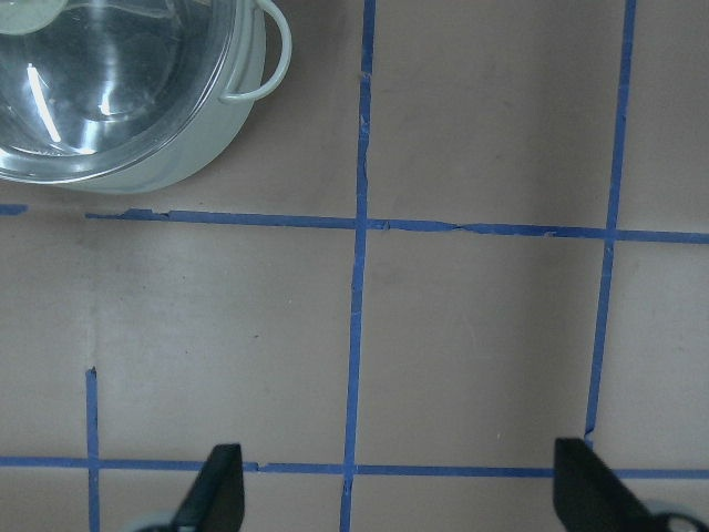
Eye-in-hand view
If I'm looking through this camera, how far away is point (569, 255), in centimetres? No need to be exact. Spell it out. -> Forty-eight centimetres
Checking: how far is point (485, 362) from my camera right now, in centimetres? No need to be exact. Spell it out. -> Forty-nine centimetres
How far apart are point (79, 223) and point (304, 106) in real space, point to point, in centimetres? No need to be exact. Spell it out. -> Twenty-three centimetres
Work out how far point (79, 223) is from the camera's viewpoint. Give it in centimetres. No need to be exact. Spell it out. -> Forty-six centimetres
Could you estimate how far point (304, 106) is from the camera, in centimetres? No need to be exact. Spell it out. -> Forty-six centimetres
distance from point (427, 141) to point (569, 255), in centimetres? No need to be exact. Spell it out. -> Seventeen centimetres
How far away does point (427, 141) sit from the point where this was shot, in centimetres? No need to be exact. Spell it out. -> Forty-seven centimetres
